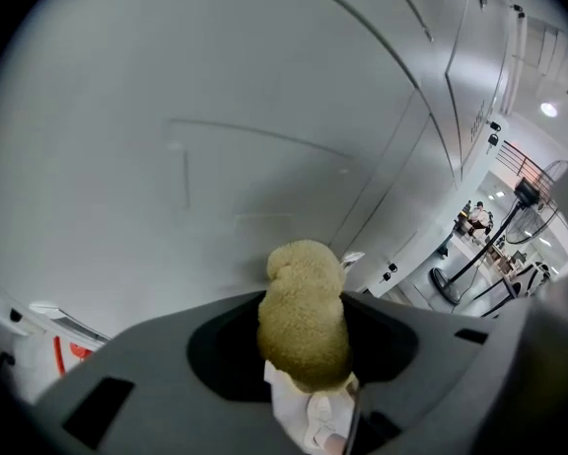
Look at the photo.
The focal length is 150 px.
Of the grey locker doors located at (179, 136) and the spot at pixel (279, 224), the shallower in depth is the grey locker doors located at (179, 136).
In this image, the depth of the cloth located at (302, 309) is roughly 6 centimeters.
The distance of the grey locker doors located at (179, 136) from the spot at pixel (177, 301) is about 9 centimeters.
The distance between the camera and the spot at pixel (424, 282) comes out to 87 centimeters.
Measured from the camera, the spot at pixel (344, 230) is 10 centimeters away.
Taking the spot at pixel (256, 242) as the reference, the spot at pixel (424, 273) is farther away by 87 centimeters.
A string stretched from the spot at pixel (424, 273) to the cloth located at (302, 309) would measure 154 centimeters.
